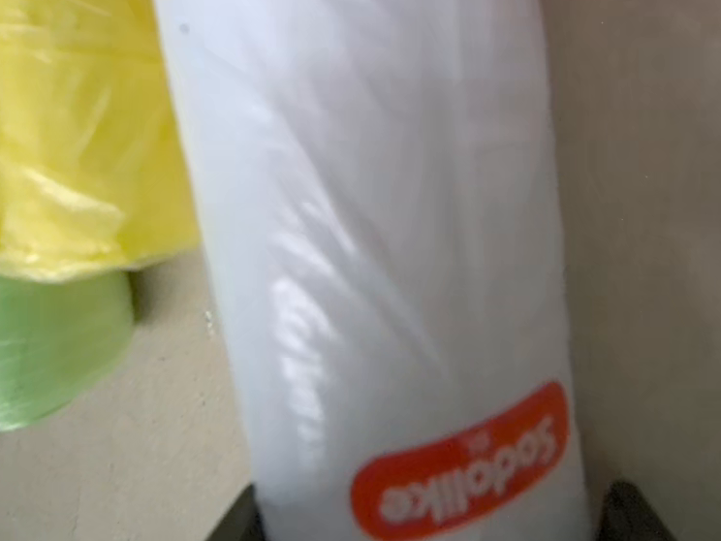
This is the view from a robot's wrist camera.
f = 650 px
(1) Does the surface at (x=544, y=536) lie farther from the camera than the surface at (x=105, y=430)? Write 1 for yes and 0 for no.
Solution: 0
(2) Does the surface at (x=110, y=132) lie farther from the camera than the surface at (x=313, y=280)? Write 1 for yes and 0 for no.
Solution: 1
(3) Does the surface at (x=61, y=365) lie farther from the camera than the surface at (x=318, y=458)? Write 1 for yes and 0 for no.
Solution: 1
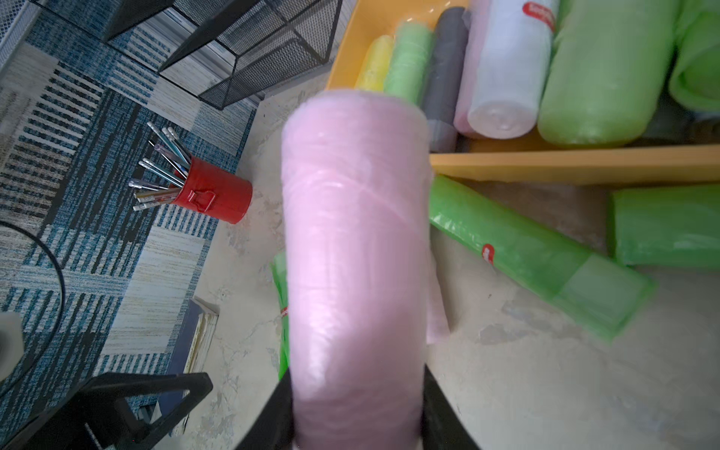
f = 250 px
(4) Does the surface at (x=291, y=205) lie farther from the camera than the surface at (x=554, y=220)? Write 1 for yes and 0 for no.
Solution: 0
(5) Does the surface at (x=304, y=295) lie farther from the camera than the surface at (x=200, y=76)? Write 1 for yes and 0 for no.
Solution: 0
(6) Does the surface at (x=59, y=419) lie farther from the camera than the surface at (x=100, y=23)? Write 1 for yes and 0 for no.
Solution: 0
